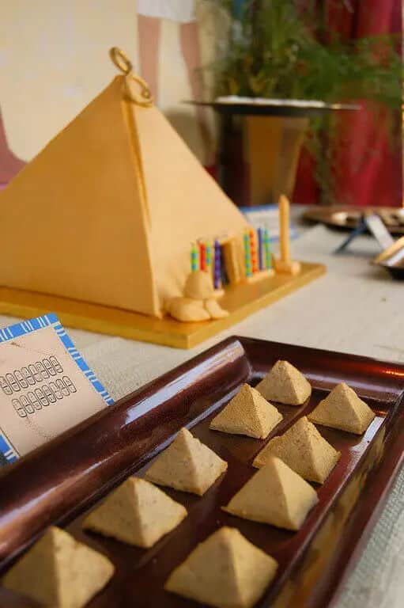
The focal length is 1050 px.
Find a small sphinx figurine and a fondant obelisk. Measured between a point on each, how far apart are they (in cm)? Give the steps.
Small sphinx figurine: pixel (196, 300), depth ≈ 98.3 cm
Fondant obelisk: pixel (285, 240), depth ≈ 116.8 cm
Gap in the image plane ≈ 11.9 cm
Depth gap = 116.8 - 98.3 = 18.5 cm
Total distance = sqrt(gap in the image plane^2 + depth gap^2) = sqrt(11.9^2 + 18.5^2) = 22.0 cm
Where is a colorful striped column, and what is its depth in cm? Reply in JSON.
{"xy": [247, 255], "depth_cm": 111.4}
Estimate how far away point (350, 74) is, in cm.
156.5
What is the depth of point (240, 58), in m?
1.556
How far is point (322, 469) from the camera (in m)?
0.700
